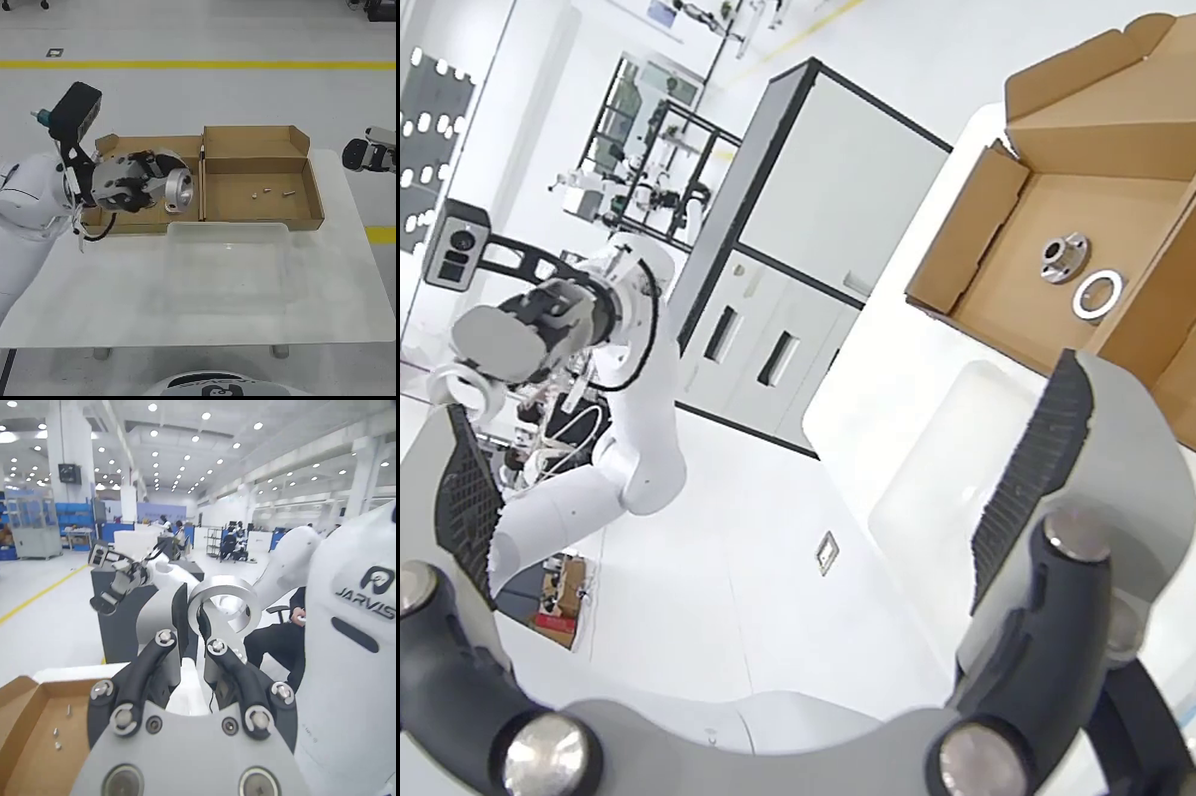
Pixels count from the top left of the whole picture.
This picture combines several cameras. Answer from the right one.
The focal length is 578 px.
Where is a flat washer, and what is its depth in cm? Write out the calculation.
Position in the image: (1099, 290)
Edge pixels: (1080, 318), (1114, 271)
Apparent size = sqrt((1114 - 1080)^2 + (318 - 271)^2) = 58 px
Physical size: about 5.4 cm
Depth = focal length * physical size / apparent size = 578 * 5.4 / 58 = 53.8 cm
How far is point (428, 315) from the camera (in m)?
5.752
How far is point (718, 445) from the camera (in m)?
4.288
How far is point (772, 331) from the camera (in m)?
1.191
